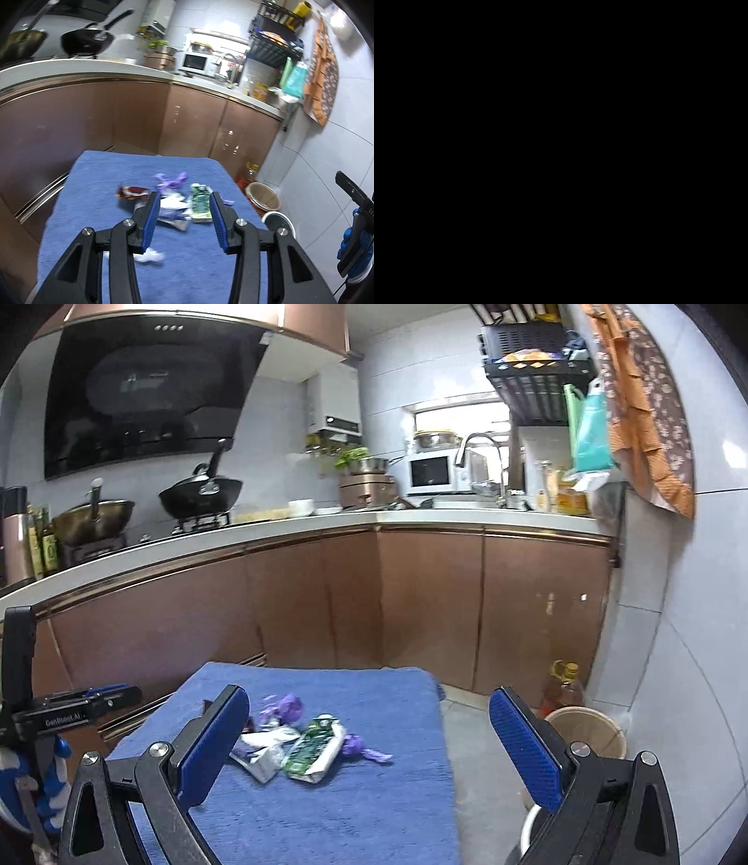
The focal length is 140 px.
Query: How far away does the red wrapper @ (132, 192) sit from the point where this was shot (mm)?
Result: ~329 millimeters
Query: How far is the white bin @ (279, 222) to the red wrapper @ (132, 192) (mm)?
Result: ~776 millimeters
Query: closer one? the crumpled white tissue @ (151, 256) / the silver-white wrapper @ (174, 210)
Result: the crumpled white tissue
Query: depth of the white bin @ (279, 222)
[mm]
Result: ~621 millimeters
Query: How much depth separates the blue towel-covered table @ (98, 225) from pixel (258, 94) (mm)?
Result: ~989 millimeters
